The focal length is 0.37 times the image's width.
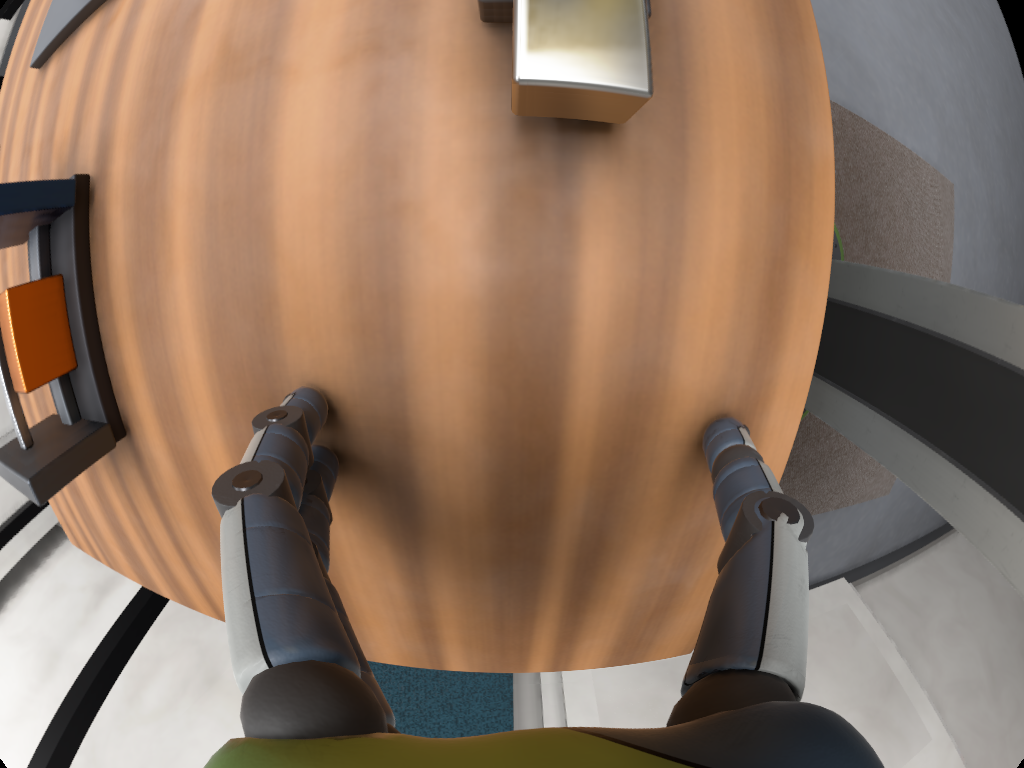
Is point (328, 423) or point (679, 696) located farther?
point (679, 696)

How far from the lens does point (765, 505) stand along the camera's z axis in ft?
0.24

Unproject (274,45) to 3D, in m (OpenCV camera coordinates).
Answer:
(-0.083, -0.118, 0.077)

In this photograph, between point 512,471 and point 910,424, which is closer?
point 512,471

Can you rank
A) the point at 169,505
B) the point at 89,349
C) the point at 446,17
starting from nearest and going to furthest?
the point at 446,17, the point at 89,349, the point at 169,505

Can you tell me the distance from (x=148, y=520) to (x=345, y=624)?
0.715 ft

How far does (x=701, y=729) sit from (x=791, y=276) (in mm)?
138

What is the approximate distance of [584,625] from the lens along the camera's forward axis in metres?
0.17

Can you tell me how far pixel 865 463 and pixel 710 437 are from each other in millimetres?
1555

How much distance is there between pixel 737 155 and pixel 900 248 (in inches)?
53.48

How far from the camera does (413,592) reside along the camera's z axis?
15.9 cm

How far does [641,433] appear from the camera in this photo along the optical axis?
129 millimetres

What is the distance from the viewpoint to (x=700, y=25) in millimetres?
77

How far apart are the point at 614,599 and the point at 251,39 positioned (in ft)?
0.94

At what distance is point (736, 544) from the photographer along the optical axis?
73 mm

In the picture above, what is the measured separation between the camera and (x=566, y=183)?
100mm

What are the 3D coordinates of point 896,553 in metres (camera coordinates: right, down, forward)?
(2.230, 0.983, 1.244)

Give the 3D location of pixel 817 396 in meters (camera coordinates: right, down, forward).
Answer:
(0.480, 0.020, 0.467)

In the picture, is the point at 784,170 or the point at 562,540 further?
the point at 562,540

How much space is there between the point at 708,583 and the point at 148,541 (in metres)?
0.35

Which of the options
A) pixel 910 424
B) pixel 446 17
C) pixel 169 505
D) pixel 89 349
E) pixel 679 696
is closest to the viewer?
pixel 446 17

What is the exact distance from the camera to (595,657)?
0.18 meters

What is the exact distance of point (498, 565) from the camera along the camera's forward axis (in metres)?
0.15
